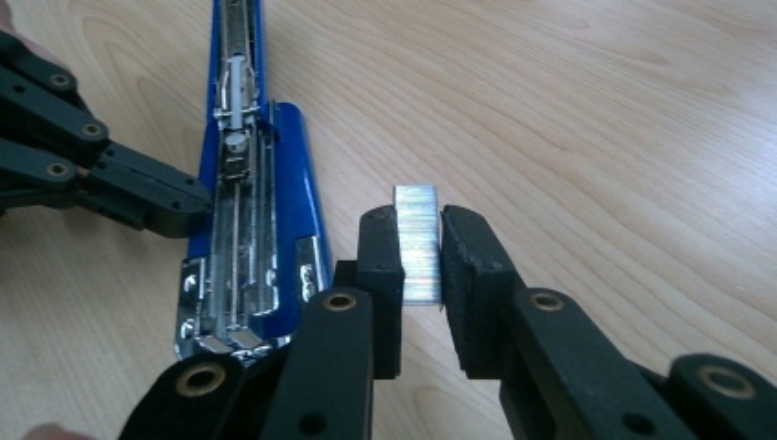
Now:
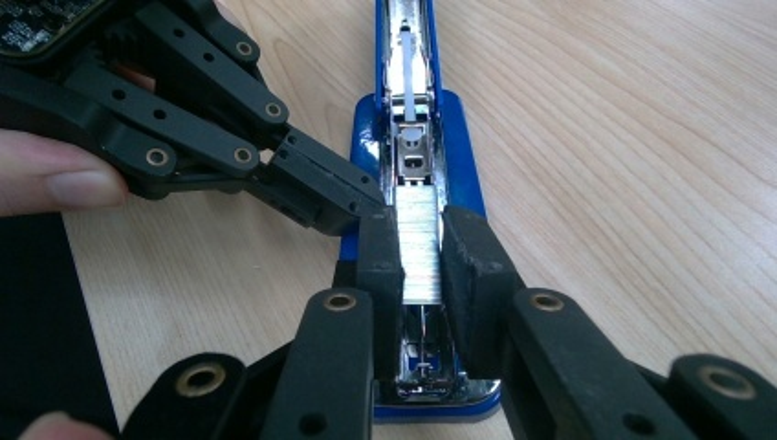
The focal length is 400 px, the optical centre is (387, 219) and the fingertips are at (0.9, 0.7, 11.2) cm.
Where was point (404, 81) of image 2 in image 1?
[232, 97]
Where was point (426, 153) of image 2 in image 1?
[248, 154]
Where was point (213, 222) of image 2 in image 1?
[73, 246]
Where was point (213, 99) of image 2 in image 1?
[34, 127]
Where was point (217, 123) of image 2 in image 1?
[43, 148]
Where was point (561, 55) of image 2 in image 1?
[394, 64]
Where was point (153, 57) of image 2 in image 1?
out of view
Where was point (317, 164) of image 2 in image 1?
[138, 171]
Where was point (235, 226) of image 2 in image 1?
[95, 247]
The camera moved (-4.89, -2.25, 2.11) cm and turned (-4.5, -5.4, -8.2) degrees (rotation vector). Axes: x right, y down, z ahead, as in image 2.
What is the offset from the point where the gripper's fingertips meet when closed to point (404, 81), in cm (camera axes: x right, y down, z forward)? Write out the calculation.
Same point in image 1: (232, 97)
Lens distortion: small
With the camera's turn undone = (232, 97) rotated by (4.5, 5.4, 8.2) degrees = (291, 48)
Parallax in x = 291 - 404 = -113 px
Pixels from centre = 291 - 387 = -96 px
Depth = (focal length × move right - pixels from centre × move ahead) / parallax = (400 × (-4.89) - (-96) × 2.11) / (-113) = (-1956 - (-202.56)) / (-113) = -1753.44 / (-113) = 15.5 cm
Right of the camera = (x - centre x) × depth / focal length = (404 - 387) × 15.5 / 400 = 0.7 cm
Down from the camera = (y - centre y) × depth / focal length = (81 - 219) × 15.5 / 400 = -5.3 cm
Offset = (right, down, depth) - fingertips = (0.7, -5.3, 15.5) - (0.9, 0.7, 11.2) = (-0.2, -6.0, 4.3) cm
Is that point where the fingertips would close? no
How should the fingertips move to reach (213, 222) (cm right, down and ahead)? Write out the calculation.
Same point in image 1: (73, 246)
Lens distortion: small
With the camera's turn undone = (73, 246) rotated by (4.5, 5.4, 8.2) degrees = (131, 174)
Parallax in x = 131 - 213 = -82 px
Pixels from centre = 131 - 387 = -256 px
Depth = (focal length × move right - pixels from centre × move ahead) / parallax = (400 × (-4.89) - (-256) × 2.11) / (-82) = (-1956 - (-540.16)) / (-82) = -1415.84 / (-82) = 17.3 cm
Right of the camera = (x - centre x) × depth / focal length = (213 - 387) × 17.3 / 400 = -7.5 cm
Down from the camera = (y - centre y) × depth / focal length = (222 - 219) × 17.3 / 400 = 0.1 cm
Offset = (right, down, depth) - fingertips = (-7.5, 0.1, 17.3) - (0.9, 0.7, 11.2) = (-8.4, -0.6, 6.1) cm
Is that point where the fingertips would close? no
